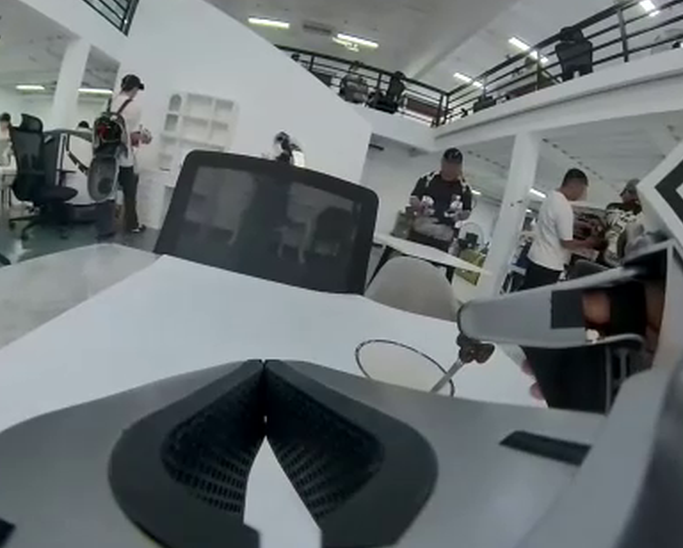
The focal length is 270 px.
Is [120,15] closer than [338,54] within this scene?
Yes

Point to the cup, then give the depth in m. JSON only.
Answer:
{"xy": [406, 365], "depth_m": 0.400}

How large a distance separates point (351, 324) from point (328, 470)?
391 mm

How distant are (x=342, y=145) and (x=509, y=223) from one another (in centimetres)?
231.6

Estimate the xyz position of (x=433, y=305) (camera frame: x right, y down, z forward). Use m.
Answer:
(0.307, 0.106, 0.926)

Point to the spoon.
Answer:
(454,365)

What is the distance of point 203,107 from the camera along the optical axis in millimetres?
2687

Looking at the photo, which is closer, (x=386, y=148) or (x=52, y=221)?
(x=52, y=221)

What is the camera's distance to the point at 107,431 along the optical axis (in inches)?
1.86

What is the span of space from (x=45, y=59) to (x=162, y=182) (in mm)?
2791

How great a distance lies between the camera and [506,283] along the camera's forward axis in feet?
10.717

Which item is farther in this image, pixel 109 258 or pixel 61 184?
pixel 61 184

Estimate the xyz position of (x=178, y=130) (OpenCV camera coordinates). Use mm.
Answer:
(-2022, -1834, 2674)

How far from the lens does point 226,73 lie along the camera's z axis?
2645 millimetres

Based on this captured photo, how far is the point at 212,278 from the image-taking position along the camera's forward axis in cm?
45.6

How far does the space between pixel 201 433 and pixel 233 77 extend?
12.775 ft

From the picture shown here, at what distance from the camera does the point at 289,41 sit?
4194 millimetres

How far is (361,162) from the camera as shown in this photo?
3.565 meters

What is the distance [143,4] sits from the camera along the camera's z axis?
1924 mm
